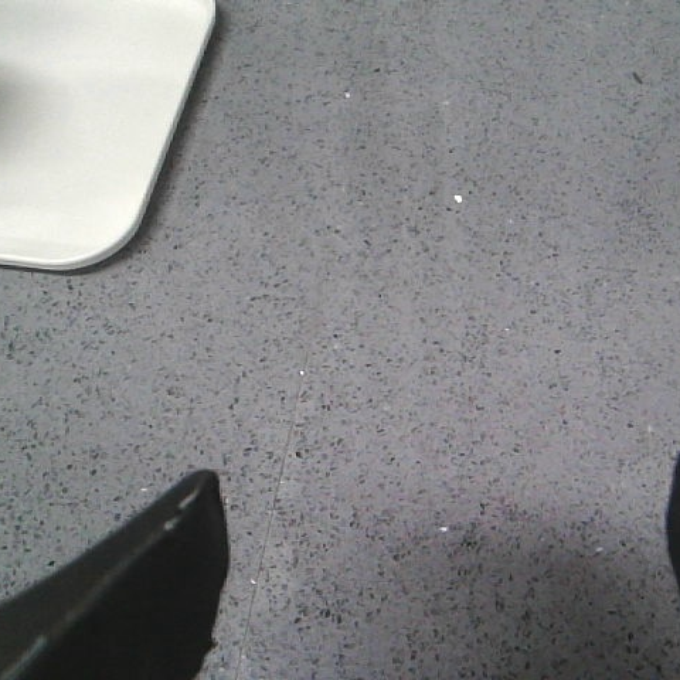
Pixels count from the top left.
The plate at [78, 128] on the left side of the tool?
Yes.

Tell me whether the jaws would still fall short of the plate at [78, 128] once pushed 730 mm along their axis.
No.

